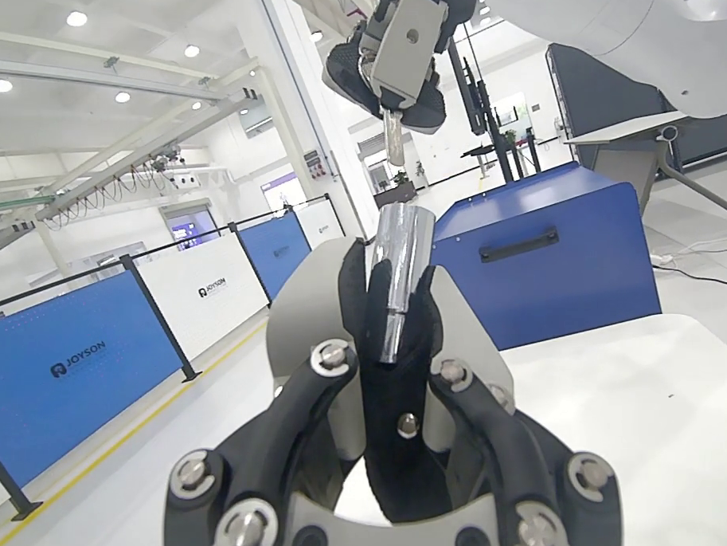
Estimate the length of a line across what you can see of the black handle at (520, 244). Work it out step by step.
Physical size ~ 14.1 cm
Edge pixels: (480, 257), (558, 233)
Size in pixels = sqrt((558 - 480)**2 + (257 - 233)**2) = 82 px
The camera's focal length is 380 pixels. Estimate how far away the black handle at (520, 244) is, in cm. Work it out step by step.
Distance from the camera = focal length * physical size / size in pixels = 380 * 14.1 / 82 = 65.3 cm
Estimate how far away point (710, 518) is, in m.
0.295
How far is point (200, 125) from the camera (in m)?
5.561
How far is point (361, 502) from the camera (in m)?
0.460
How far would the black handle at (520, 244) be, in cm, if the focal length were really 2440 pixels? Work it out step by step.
Distance from the camera = focal length * physical size / size in pixels = 2440 * 14.1 / 82 = 419.6 cm
